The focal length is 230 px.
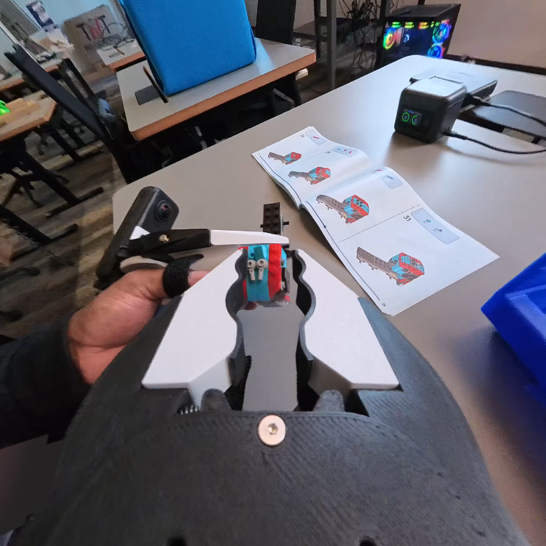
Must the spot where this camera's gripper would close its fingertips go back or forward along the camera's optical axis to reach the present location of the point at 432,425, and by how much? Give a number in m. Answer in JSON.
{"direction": "back", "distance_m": 0.097}

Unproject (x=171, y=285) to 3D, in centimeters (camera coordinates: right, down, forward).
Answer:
(-7.7, 0.9, 17.4)

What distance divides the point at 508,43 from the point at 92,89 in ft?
22.41

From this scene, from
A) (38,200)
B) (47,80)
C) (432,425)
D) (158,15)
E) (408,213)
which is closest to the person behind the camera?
(432,425)

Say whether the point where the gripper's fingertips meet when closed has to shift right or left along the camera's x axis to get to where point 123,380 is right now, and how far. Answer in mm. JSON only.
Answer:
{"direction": "left", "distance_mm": 40}

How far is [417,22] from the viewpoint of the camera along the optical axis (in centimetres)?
169.2

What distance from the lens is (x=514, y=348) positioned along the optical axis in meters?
0.16

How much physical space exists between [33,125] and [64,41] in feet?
12.03

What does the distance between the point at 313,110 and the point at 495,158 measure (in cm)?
34.2

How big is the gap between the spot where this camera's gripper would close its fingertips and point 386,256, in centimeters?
16.4

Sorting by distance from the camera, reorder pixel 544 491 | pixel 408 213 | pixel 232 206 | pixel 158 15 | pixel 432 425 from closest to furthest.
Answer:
pixel 432 425 < pixel 544 491 < pixel 408 213 < pixel 232 206 < pixel 158 15

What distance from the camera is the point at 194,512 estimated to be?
0.130 feet

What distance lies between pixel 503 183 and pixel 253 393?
0.38 m

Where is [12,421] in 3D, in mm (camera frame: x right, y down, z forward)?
(-194, 110, 171)

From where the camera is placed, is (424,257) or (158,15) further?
(158,15)

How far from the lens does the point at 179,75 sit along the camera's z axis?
879mm

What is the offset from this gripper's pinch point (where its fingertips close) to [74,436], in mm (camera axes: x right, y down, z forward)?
(-44, 52, -101)

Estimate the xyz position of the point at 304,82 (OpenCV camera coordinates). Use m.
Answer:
(0.363, -2.199, 2.646)

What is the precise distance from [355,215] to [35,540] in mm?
305

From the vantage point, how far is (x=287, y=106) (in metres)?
1.21

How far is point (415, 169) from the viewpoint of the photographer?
0.33m

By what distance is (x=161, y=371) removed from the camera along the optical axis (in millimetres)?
66

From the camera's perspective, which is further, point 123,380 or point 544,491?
point 544,491

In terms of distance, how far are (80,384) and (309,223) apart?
0.925 ft

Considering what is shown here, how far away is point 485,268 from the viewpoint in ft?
0.74

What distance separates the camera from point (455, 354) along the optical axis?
0.19 metres

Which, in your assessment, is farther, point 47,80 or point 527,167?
point 47,80
